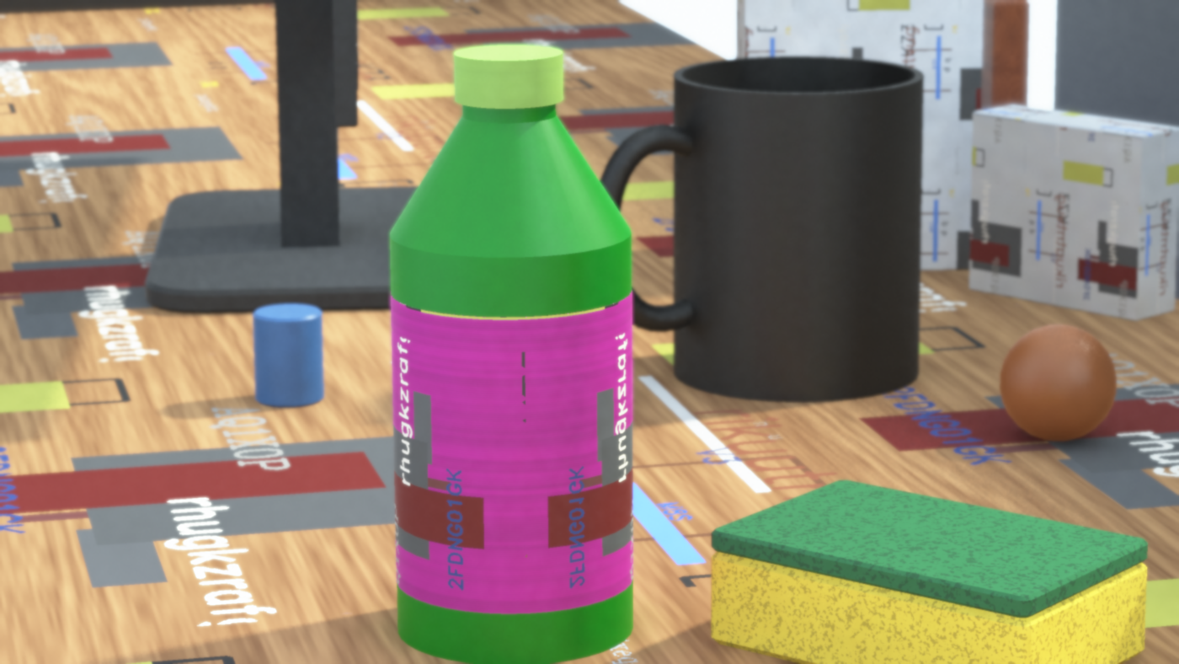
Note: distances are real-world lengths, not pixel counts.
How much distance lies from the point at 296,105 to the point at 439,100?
0.455 m

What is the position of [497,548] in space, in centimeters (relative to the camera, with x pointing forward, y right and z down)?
(89.4, -2.5, 5.9)

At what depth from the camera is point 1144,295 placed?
1299mm

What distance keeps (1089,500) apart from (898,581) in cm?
19.8

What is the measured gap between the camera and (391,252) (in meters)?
0.902

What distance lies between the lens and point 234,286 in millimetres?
1328

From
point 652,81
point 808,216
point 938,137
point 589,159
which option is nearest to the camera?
point 808,216

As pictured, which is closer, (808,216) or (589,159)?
(808,216)

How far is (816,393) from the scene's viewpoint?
1178 mm

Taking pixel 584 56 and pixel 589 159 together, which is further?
pixel 584 56

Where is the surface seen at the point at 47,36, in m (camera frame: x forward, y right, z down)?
(2.097, -0.346, -0.189)

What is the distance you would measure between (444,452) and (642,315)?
0.302m

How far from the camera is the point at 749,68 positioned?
48.68 inches

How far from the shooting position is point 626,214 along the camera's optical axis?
4.980 feet

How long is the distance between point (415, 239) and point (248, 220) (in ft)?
1.909

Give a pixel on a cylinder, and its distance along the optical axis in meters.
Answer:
(288, 356), 1.171 meters

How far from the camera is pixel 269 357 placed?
117.3cm

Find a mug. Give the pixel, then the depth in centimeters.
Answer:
(790, 226), 116.4 centimeters

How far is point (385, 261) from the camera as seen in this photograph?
1372mm
